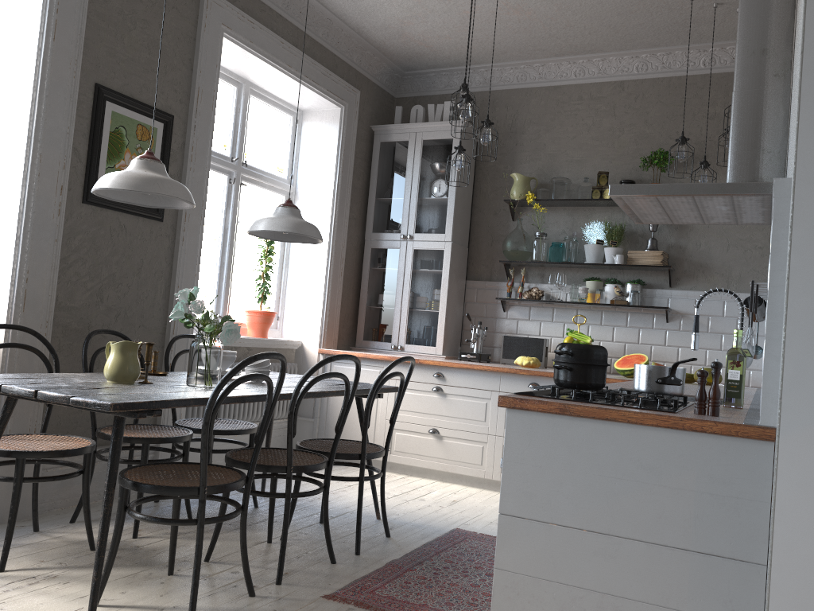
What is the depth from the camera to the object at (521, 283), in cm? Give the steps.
Edges: (523, 267), (519, 299)
Physical size across the line of sight ≈ 25.3 cm
Size in the image = √((523 − 519)² + (299 − 267)²) = 32 px
Focal length ≈ 700 px
Depth = focal length × physical size / size in the image = 700 × 25.3 / 32 = 553.4 cm
